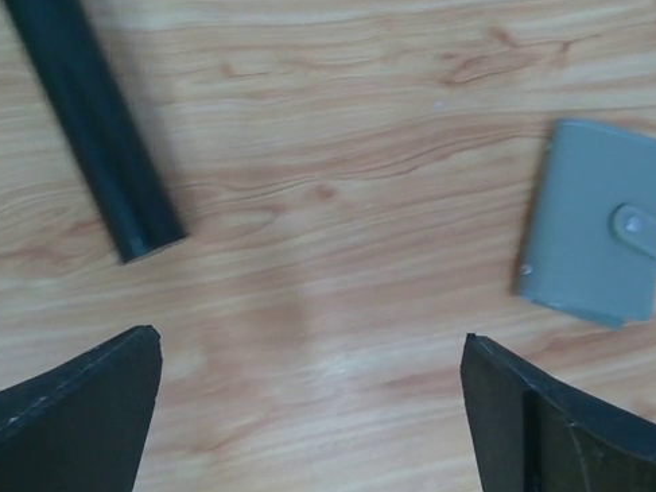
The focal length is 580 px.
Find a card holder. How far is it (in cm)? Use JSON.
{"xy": [600, 220], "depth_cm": 32.4}
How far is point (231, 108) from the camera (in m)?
0.308
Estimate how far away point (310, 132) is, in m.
0.315
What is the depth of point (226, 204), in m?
0.306
